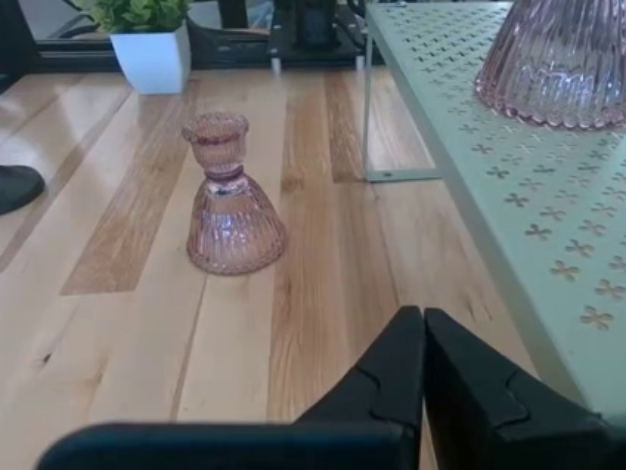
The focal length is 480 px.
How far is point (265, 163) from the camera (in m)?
0.427
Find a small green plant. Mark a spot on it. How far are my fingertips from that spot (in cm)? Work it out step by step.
Where the fingertips would meet: at (423, 328), depth ≈ 10.9 cm
Small green plant: at (132, 5), depth ≈ 47.0 cm
Forward = object depth - fingertip depth = 47.0 - 10.9 = 36.1 cm
Right of the fingertips ≈ -25.1 cm
Down from the fingertips ≈ -25.5 cm
Distance = √(forward² + right² + down²) = √(36.1² + (-25.1)² + (-25.5)²) = 50.8 cm
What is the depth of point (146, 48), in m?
0.497
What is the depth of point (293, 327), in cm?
28.1
